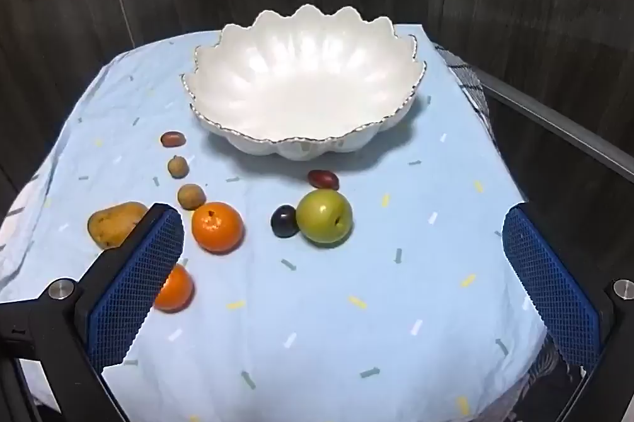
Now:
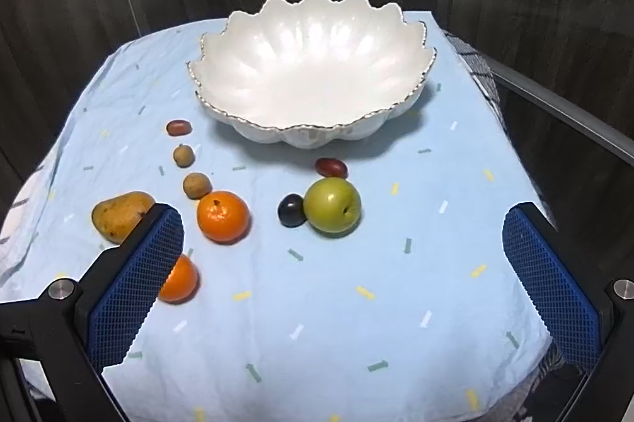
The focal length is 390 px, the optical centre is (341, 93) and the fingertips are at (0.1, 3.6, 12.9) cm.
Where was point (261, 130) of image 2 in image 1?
[254, 142]
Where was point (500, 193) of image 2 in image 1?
[490, 203]
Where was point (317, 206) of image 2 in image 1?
[310, 217]
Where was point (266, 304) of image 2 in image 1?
[260, 312]
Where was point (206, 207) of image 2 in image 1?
[200, 218]
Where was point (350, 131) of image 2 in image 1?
[341, 144]
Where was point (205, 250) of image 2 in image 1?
[200, 260]
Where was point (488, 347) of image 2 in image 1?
[478, 355]
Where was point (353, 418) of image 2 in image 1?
out of view
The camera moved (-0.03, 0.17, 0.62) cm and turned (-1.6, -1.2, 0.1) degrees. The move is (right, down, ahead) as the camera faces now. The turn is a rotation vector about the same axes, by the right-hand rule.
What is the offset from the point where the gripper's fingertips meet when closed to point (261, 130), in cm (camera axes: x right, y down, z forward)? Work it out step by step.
In image 1: (254, 142)
Lens distortion: small
With the camera's turn undone = (254, 142) rotated by (1.6, 1.2, -0.1) degrees = (263, 131)
Parallax in x = 263 - 261 = 2 px, too small to triangulate
Depth by eye ≈ 35.0 cm
Right of the camera ≈ -7.4 cm
Down from the camera ≈ 3.4 cm
From the fingertips = (right, down, depth) - fingertips = (-7.4, 3.4, 35.0) - (0.1, 3.6, 12.9) = (-7.5, -0.2, 22.1) cm
Between the fingers? no
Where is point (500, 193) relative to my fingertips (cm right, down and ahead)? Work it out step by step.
In image 1: (490, 203)
Lens distortion: too large to triangulate
Depth by eye ≈ 34.0 cm
Right of the camera ≈ 15.0 cm
Down from the camera ≈ 9.5 cm
From the fingertips = (right, down, depth) - fingertips = (15.0, 9.5, 34.0) - (0.1, 3.6, 12.9) = (14.9, 5.9, 21.1) cm
Between the fingers? no
